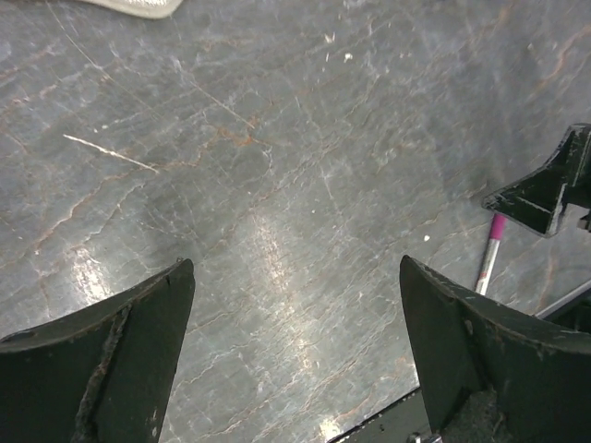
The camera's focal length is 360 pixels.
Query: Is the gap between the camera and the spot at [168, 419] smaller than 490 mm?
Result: yes
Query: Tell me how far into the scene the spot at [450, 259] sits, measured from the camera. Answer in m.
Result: 0.403 m, roughly.
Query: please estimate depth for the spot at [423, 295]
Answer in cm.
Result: About 12.3 cm from the camera.
